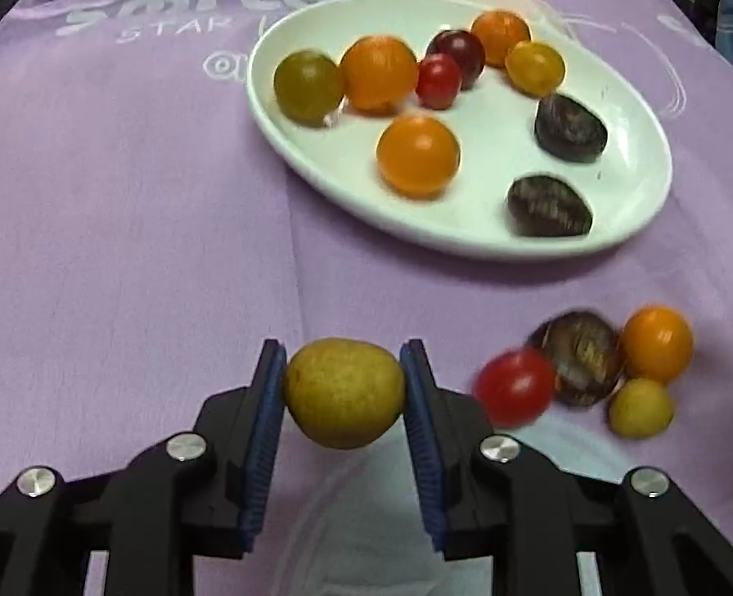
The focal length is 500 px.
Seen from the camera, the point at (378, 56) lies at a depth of 247 millimetres.
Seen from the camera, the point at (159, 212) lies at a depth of 222 millimetres.
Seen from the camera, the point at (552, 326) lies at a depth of 198 millimetres.
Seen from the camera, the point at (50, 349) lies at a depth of 176 millimetres.
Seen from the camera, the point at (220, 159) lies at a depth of 245 millimetres.
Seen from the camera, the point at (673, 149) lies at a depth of 295 millimetres.
